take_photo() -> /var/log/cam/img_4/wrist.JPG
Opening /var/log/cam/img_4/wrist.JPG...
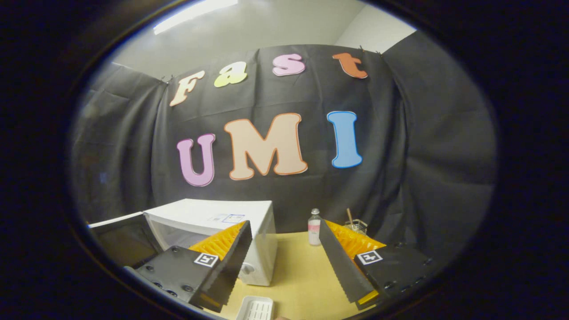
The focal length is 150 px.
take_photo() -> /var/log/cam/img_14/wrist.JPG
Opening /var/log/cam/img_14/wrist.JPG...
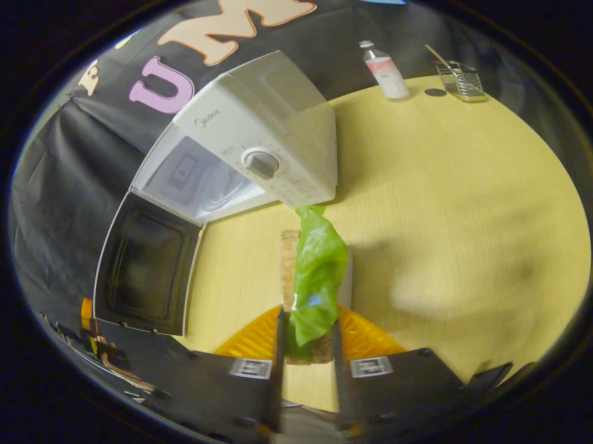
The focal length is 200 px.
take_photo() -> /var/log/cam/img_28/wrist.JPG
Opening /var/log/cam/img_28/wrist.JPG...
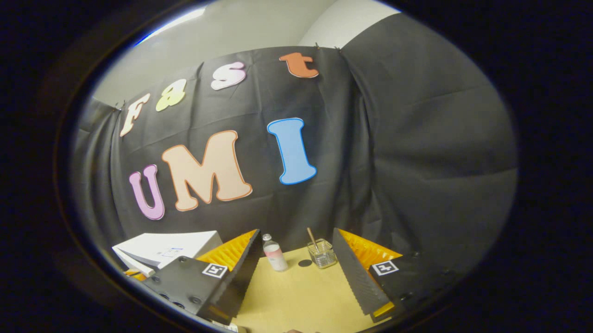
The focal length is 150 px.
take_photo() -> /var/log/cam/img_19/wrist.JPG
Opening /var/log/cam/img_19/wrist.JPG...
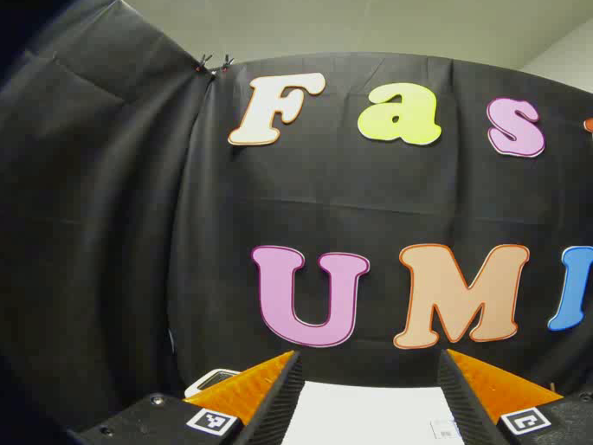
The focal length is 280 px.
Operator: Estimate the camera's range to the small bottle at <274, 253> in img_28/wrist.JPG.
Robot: 0.427 m
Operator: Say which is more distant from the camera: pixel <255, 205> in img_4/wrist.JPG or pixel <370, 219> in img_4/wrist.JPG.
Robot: Pixel <370, 219> in img_4/wrist.JPG
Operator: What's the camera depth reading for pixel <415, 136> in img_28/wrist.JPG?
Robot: 0.431 m
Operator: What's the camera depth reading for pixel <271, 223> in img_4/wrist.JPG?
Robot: 0.433 m
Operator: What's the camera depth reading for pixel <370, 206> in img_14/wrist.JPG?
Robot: 0.261 m
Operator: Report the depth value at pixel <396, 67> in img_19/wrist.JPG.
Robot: 0.673 m
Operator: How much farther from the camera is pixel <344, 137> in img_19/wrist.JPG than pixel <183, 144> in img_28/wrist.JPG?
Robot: 0.176 m
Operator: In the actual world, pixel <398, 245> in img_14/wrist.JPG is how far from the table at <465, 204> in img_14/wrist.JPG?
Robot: 0.109 m
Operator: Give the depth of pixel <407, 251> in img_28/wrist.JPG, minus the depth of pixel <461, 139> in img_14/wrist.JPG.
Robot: 0.292 m
